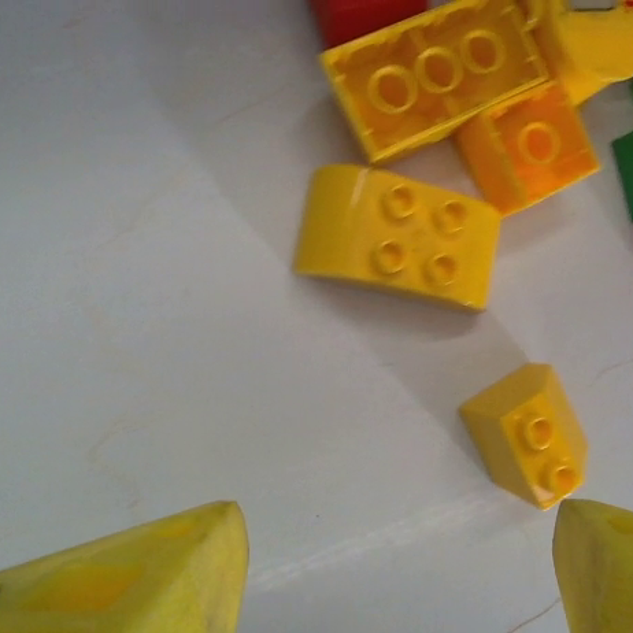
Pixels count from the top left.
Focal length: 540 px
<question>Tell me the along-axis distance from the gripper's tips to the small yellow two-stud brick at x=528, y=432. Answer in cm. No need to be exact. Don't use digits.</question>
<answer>five centimetres</answer>
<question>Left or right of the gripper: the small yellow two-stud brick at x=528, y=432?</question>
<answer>right</answer>
